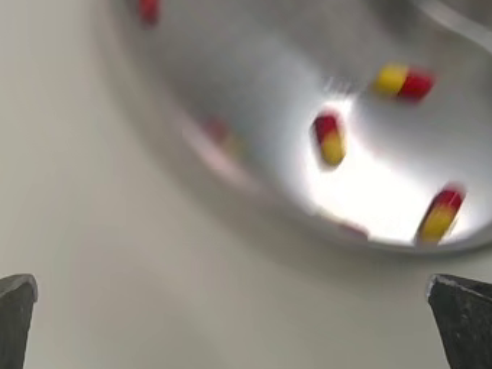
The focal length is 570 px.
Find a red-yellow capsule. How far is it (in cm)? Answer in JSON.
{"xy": [400, 80], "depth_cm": 19.3}
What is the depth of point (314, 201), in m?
0.185
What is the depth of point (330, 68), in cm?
20.3
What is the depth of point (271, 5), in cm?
21.0
